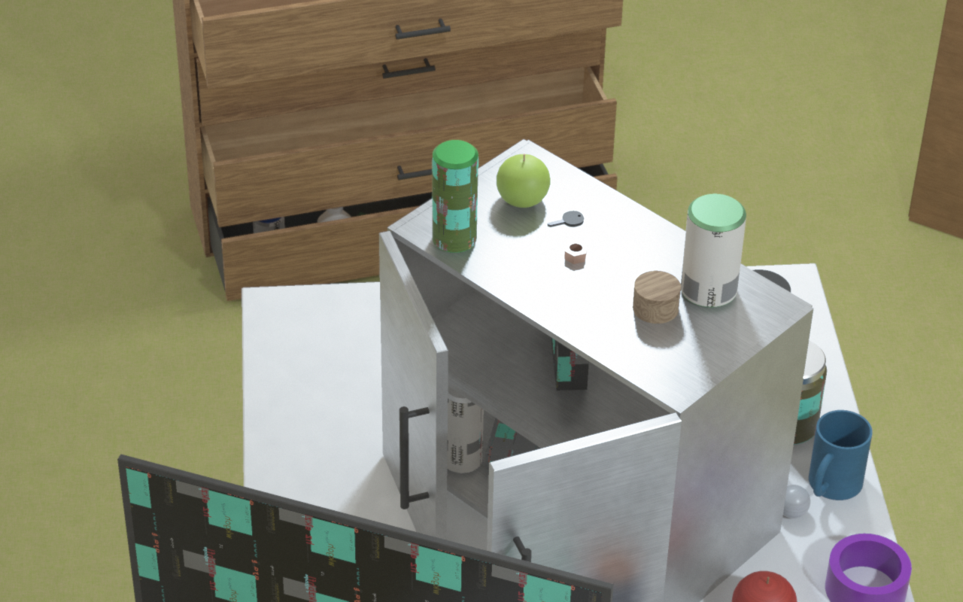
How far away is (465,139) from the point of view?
438.8cm

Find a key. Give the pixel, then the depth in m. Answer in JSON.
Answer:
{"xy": [569, 219], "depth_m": 2.788}

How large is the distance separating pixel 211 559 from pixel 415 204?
226.2 centimetres

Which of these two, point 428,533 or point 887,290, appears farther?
point 887,290

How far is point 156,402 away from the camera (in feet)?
13.939

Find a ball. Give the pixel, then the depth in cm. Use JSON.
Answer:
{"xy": [796, 502], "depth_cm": 292.0}

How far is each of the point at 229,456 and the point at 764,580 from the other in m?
1.587

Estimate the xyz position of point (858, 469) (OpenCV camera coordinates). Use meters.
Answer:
(0.478, 0.213, 2.943)

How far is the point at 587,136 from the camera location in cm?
446.8

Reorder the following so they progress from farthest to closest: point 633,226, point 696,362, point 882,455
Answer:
point 882,455, point 633,226, point 696,362

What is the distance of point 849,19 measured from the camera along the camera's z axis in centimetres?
520.5

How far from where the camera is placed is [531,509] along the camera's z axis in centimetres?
254.0

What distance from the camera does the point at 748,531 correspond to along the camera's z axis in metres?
2.853

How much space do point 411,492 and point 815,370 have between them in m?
0.542

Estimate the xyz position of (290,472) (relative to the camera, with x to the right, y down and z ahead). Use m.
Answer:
(-0.246, 0.221, 2.995)

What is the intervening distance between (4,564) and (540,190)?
62.19 inches

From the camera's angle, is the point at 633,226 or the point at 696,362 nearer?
the point at 696,362

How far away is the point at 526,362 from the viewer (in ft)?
9.429

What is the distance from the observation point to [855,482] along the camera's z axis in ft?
9.711
